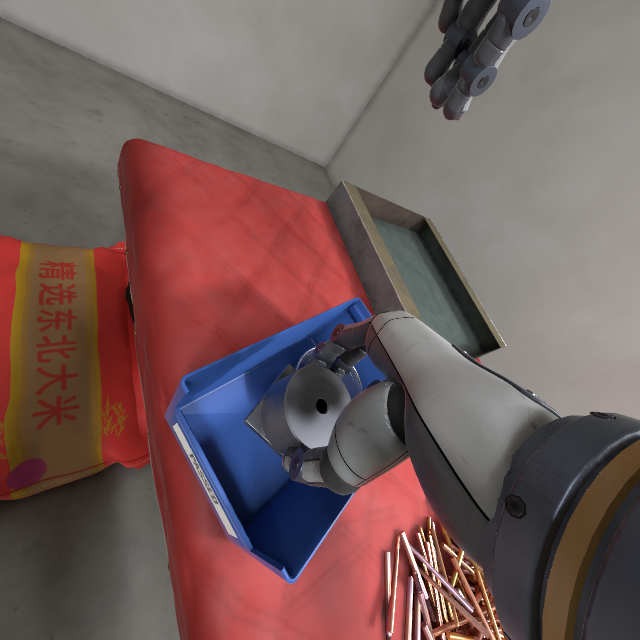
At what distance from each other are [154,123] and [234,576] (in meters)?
1.50

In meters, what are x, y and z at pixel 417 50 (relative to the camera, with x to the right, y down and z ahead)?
(0.501, -1.384, 1.282)

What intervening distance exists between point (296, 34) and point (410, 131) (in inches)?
27.26

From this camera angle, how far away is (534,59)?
944 millimetres

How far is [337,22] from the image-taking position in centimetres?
116.1

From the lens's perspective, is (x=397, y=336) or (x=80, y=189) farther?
(x=80, y=189)

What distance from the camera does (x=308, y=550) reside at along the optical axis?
17.1 cm

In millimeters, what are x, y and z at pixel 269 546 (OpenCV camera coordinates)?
(-40, 181, 199)

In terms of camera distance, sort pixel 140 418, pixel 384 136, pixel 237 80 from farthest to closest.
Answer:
pixel 384 136, pixel 237 80, pixel 140 418

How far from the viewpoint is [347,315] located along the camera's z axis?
13.95 inches

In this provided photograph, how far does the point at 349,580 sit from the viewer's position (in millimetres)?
288

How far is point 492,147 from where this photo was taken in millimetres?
1058

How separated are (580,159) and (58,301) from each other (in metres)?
1.59

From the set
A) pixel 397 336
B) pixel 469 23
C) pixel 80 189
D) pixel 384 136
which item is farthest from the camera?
pixel 384 136

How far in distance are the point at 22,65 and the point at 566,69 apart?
73.58 inches

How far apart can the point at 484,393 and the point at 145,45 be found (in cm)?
169.5

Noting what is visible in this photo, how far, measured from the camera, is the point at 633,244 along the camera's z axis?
2.586 ft

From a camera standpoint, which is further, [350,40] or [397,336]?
[350,40]

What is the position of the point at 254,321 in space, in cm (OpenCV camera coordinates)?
(-9.8, 0.2, 37.2)

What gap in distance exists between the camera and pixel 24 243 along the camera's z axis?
56.2cm

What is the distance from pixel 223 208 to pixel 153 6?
121.7 cm

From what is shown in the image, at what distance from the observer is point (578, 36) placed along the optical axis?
0.86m

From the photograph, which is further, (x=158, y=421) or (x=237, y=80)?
(x=237, y=80)
